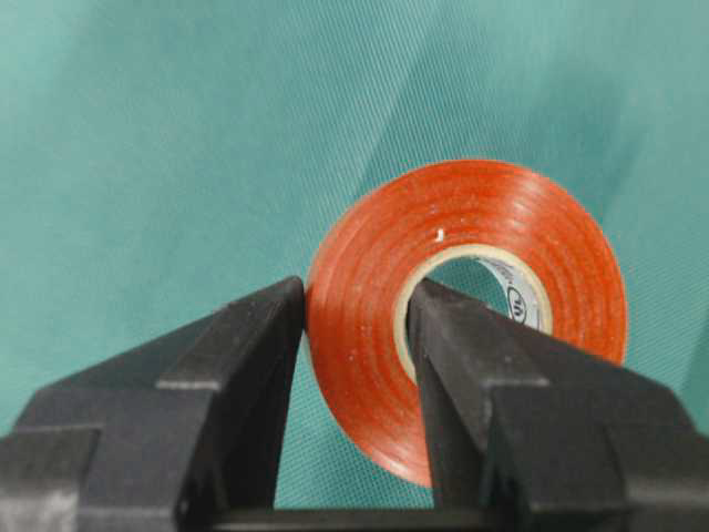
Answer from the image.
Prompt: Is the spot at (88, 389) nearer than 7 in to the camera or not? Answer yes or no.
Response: yes

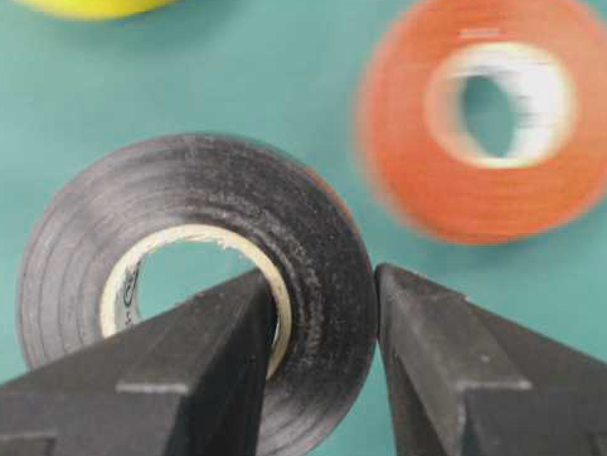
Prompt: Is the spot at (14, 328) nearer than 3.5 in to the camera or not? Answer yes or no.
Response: no

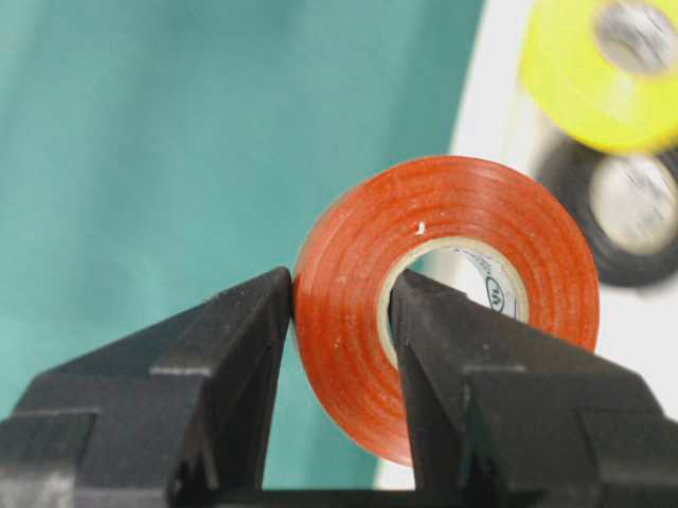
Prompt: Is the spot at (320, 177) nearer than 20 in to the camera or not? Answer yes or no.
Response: yes

